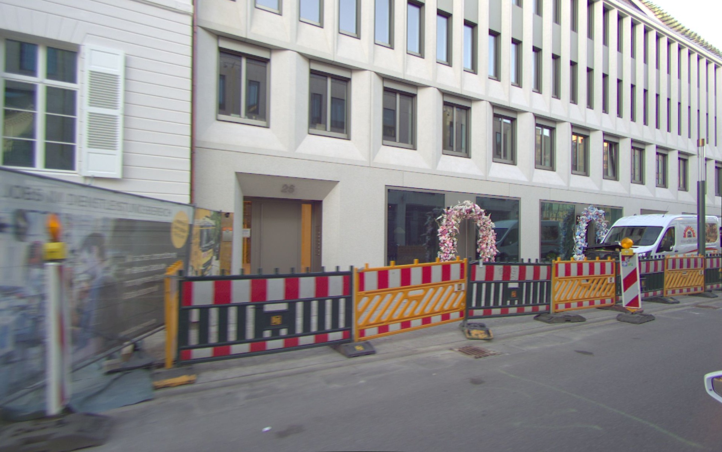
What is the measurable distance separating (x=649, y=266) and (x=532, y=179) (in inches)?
299

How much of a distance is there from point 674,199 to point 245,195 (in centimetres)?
2458

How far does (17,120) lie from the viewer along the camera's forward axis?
763cm

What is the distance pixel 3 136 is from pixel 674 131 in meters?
30.5

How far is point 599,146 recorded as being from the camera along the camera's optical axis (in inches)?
727

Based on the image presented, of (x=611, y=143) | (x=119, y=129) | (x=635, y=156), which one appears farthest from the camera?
(x=635, y=156)

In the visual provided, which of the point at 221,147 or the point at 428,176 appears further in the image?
the point at 428,176

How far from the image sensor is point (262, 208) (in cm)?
1162

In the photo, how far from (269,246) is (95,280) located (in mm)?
7780

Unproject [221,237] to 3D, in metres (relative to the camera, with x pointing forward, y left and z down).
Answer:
(9.53, 3.66, 0.21)

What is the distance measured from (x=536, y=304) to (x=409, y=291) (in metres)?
2.93

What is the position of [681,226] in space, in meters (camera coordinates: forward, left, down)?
(13.39, -11.49, -0.07)

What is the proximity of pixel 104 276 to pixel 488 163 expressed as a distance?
13460 millimetres

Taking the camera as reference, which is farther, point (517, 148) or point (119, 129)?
point (517, 148)

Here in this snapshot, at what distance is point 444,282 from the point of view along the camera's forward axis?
5.81m

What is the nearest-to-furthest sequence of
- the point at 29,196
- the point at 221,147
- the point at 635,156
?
the point at 29,196 → the point at 221,147 → the point at 635,156

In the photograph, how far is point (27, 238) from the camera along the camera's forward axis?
314 centimetres

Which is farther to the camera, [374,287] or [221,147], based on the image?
[221,147]

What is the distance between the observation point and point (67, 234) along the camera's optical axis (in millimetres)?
3544

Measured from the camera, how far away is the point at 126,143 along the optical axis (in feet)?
27.3

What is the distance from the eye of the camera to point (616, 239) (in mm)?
13671

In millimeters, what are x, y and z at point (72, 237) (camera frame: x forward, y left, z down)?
(3606, 2837, 77)

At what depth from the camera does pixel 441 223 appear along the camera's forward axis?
12947 mm
